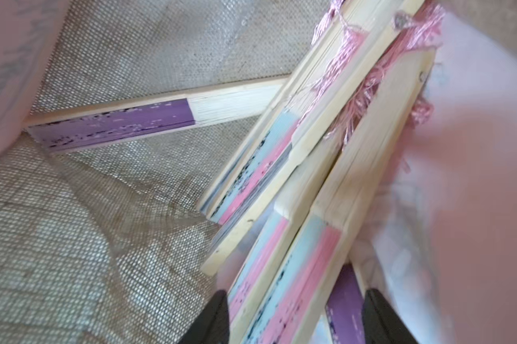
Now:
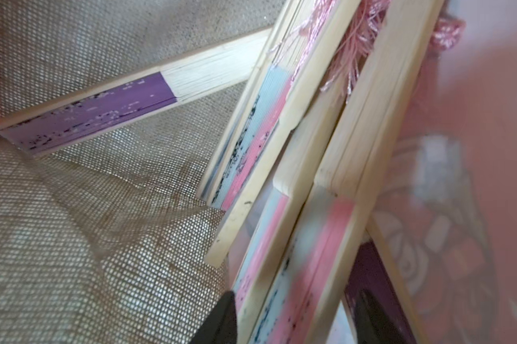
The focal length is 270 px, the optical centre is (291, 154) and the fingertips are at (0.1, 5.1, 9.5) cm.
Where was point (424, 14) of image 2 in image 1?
[406, 95]
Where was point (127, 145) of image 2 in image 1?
[139, 154]
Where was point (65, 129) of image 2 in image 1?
[88, 134]
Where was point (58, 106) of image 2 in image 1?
[88, 114]
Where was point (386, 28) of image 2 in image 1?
[377, 98]
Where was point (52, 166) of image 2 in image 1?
[67, 165]
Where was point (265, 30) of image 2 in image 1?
[280, 78]
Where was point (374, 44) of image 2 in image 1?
[367, 110]
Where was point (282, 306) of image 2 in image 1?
[275, 309]
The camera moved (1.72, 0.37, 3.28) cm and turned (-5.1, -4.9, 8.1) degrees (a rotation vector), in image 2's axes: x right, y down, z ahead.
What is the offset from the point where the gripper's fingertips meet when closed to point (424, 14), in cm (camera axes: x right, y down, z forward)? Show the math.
Same point in image 1: (406, 95)
Lens distortion: small, but non-square pixels can throw off triangulation
Depth ~ 10.5 cm
Right of the camera ~ 5.2 cm
Down from the camera ~ -5.1 cm
Offset = (right, down, depth) - fingertips = (5.2, -5.1, 10.5) - (0.1, 5.1, 9.5) = (5.1, -10.2, 1.0) cm
Would the fingertips close on that exact spot? no
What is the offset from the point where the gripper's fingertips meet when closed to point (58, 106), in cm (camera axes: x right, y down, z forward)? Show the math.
Same point in image 1: (88, 114)
Lens distortion: small
Corrected for the turn = (88, 114) rotated by (5.1, 4.9, -8.1) degrees = (115, 119)
Parallax in x = 115 - 58 = 57 px
Pixels from centre = 115 - 291 = -176 px
Depth = (focal length * move right - pixels from centre * move ahead) / parallax = (270 * 1.72 - (-176) * 3.28) / 57 = (464.4 - (-577.28)) / 57 = 1041.68 / 57 = 18.3 cm
Right of the camera ~ -15.9 cm
Down from the camera ~ -3.0 cm
Offset = (right, down, depth) - fingertips = (-15.9, -3.0, 18.3) - (0.1, 5.1, 9.5) = (-16.0, -8.1, 8.8) cm
Would the fingertips close on that exact spot? no
